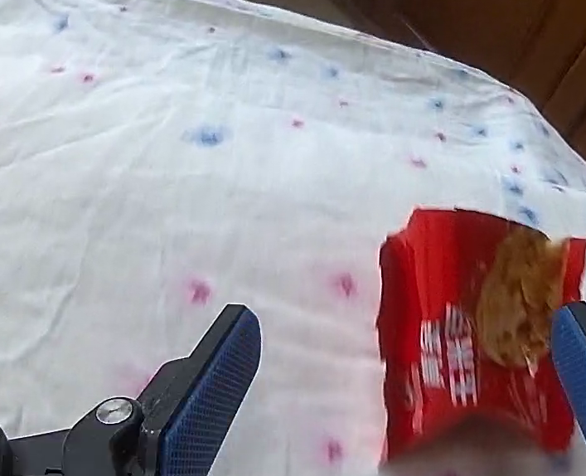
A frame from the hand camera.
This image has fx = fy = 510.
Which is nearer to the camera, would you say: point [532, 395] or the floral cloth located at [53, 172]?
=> Point [532, 395] sits closer.
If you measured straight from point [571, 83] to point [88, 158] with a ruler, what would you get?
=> It's about 72.6 cm.
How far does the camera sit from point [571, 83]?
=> I'd say 66.9 cm.
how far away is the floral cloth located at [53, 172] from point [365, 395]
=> They're about 13.5 cm apart.
